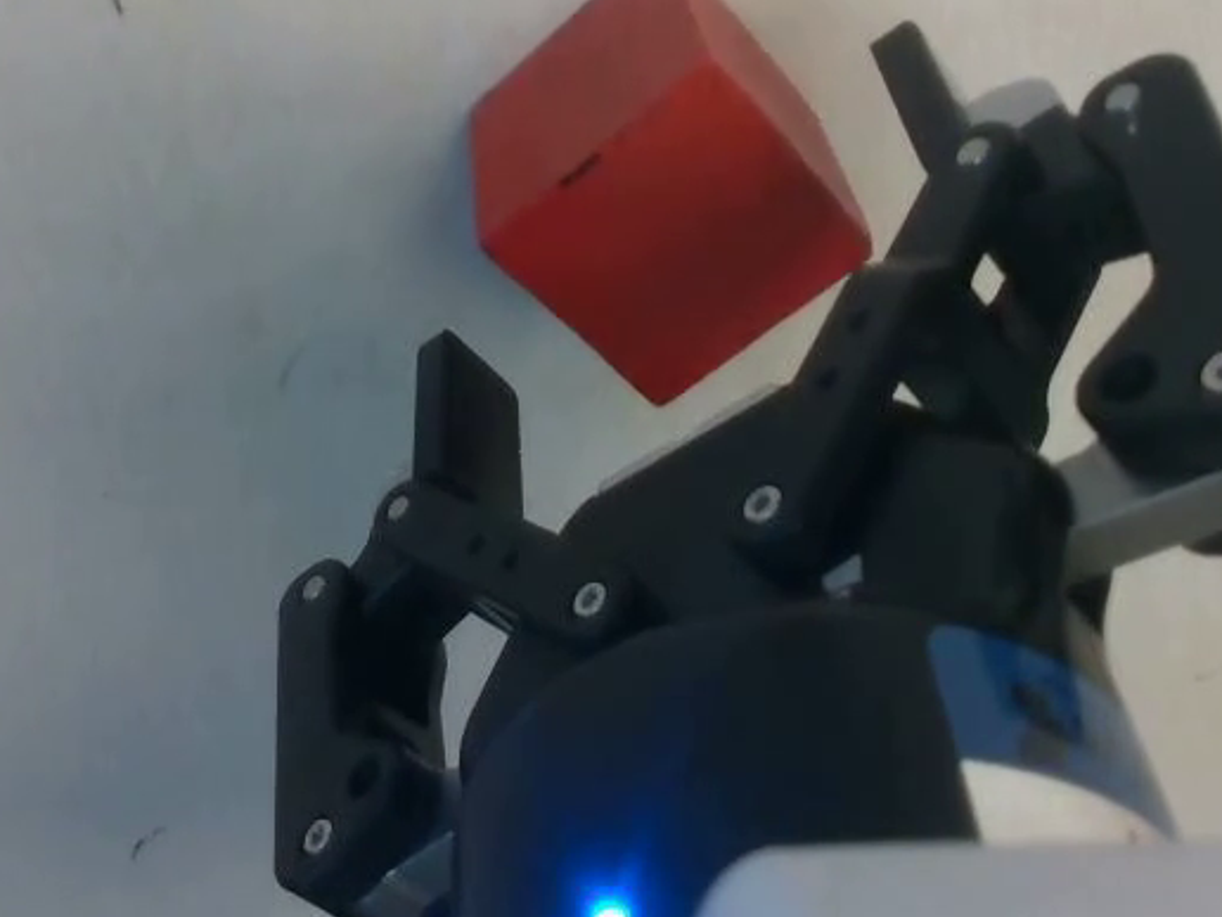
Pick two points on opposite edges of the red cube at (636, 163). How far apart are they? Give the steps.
Real span ≈ 6.8 cm
Edges: (537, 48), (775, 324)
Span in pixels = √((775 - 537)² + (324 - 48)²) = 364 px
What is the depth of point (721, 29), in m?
0.241
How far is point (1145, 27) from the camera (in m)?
0.275
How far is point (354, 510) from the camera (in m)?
0.339
